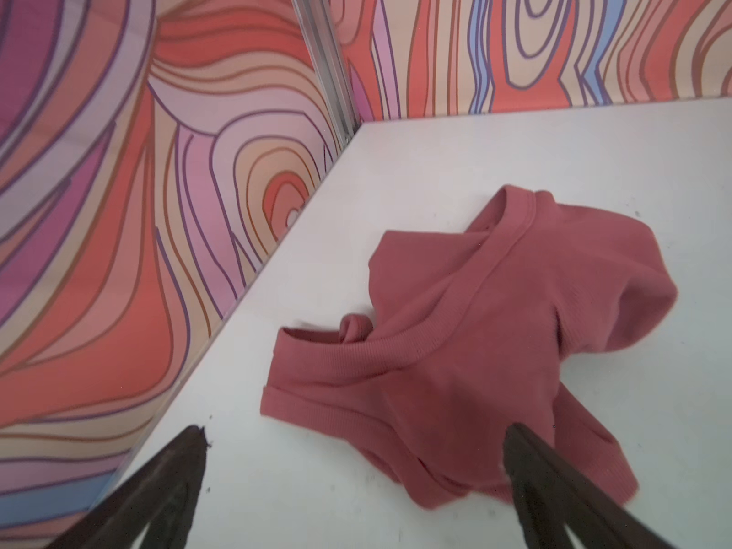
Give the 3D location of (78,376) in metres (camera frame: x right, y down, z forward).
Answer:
(-0.258, 0.086, 0.265)

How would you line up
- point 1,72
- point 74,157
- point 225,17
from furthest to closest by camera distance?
point 225,17
point 74,157
point 1,72

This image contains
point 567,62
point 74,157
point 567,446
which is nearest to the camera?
point 567,446

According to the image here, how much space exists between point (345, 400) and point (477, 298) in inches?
3.91

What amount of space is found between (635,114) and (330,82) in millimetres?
391

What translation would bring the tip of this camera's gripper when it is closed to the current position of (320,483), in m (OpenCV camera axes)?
(-0.026, 0.080, 0.110)

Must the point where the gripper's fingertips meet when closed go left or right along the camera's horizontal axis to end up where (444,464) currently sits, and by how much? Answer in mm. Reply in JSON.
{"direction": "right", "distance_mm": 44}

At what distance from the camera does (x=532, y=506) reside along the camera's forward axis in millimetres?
83

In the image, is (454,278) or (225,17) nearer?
(454,278)

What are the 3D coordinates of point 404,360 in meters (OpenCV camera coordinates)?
(0.024, 0.050, 0.193)

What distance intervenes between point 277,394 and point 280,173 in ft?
1.026

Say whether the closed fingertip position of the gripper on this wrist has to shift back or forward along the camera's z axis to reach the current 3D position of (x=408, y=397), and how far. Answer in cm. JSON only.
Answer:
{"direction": "forward", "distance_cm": 8.1}

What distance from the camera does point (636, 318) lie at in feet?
0.582

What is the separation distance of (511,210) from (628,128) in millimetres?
212

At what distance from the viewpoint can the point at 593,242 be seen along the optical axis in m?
0.183

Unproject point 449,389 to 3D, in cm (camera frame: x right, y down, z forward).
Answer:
(4.5, 5.8, 16.8)

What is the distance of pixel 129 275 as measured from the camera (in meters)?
0.288

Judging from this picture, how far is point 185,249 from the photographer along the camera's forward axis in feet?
1.090

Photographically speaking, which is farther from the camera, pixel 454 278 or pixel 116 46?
pixel 116 46

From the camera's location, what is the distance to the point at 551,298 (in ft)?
0.499

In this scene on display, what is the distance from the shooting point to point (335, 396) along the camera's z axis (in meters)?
0.197

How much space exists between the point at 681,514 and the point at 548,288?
120 millimetres

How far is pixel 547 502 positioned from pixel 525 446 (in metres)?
0.012

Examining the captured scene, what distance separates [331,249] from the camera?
338 millimetres

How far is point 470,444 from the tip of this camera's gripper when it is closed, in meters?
0.089

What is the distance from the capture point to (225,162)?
1.171 feet

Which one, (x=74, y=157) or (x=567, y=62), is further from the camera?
(x=567, y=62)
